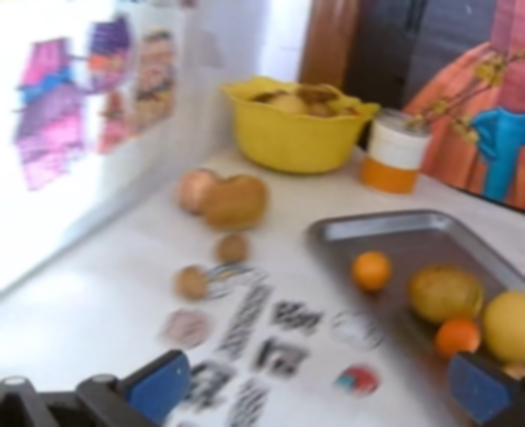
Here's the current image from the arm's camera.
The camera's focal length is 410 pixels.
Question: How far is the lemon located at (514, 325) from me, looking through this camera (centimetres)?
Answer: Approximately 25.3 cm.

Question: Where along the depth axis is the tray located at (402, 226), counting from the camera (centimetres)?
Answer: Somewhere near 43.9 cm.

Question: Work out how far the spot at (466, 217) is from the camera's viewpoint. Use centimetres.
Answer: Estimated at 50.8 cm.

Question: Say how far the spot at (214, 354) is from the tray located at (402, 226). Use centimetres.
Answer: It's about 27.6 cm.

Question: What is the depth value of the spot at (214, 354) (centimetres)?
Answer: It's about 25.6 cm away.

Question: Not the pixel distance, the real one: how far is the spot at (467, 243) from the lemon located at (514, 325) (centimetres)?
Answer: Somewhere around 17.5 cm.

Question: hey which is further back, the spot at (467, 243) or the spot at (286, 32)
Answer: The spot at (286, 32), I'd say.

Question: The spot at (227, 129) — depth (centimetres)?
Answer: Estimated at 59.9 cm.

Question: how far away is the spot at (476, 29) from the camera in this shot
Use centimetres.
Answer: Maybe 68.4 cm.

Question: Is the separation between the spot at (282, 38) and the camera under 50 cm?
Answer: Nope.

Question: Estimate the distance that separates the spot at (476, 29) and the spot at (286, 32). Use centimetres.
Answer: The distance is about 39.9 cm.

